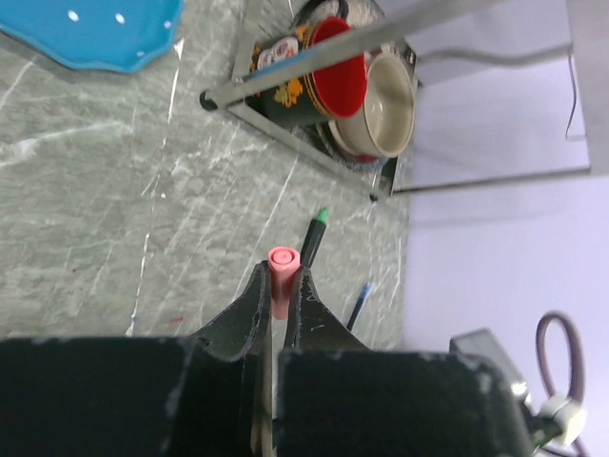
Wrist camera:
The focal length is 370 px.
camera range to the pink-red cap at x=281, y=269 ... 0.13 metres.
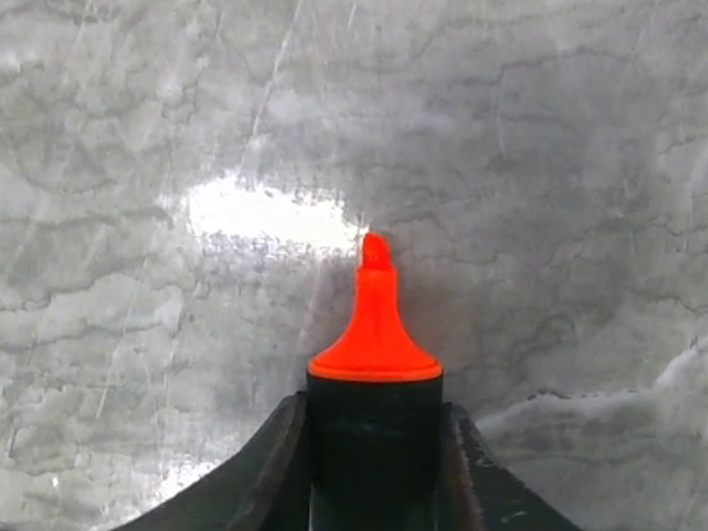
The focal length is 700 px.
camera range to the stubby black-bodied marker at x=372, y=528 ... 0.14 metres.
